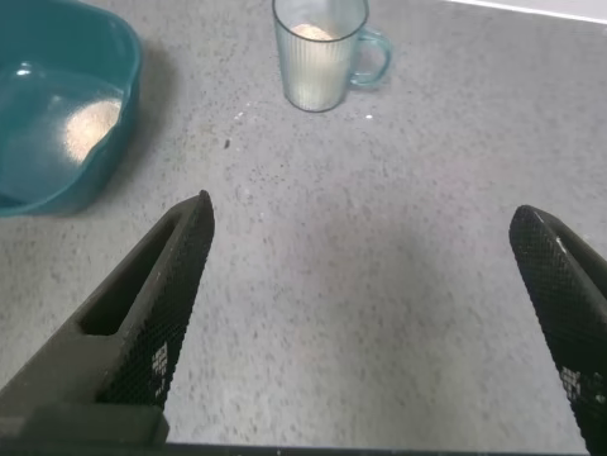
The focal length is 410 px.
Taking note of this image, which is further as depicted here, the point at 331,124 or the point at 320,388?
the point at 331,124

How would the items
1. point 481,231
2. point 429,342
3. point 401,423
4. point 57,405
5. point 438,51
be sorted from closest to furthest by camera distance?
1. point 57,405
2. point 401,423
3. point 429,342
4. point 481,231
5. point 438,51

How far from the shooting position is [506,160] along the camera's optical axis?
1.419 ft

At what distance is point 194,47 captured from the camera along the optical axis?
47.4 centimetres

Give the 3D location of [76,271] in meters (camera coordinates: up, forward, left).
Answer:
(-0.040, 0.381, 0.205)

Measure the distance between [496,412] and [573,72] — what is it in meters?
0.405

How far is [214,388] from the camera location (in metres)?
0.348

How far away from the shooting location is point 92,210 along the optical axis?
15.82 inches

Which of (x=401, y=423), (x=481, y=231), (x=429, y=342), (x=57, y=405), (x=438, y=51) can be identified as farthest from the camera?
(x=438, y=51)

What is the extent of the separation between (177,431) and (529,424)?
0.973 ft

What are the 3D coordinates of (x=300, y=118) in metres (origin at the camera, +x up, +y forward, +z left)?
(0.118, 0.445, 0.003)

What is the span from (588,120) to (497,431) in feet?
1.175

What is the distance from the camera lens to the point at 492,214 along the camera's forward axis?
0.409 meters

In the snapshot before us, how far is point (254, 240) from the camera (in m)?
0.395

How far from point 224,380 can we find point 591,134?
0.469m

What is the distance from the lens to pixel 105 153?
0.354 metres

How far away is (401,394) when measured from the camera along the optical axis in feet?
1.139

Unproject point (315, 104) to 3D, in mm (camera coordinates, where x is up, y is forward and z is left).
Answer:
(129, 433, -13)

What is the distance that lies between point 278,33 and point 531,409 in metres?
0.397

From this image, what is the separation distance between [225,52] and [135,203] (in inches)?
7.93

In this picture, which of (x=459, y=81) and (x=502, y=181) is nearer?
(x=502, y=181)

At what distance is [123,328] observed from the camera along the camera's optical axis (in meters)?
0.079

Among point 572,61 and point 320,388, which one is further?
point 572,61
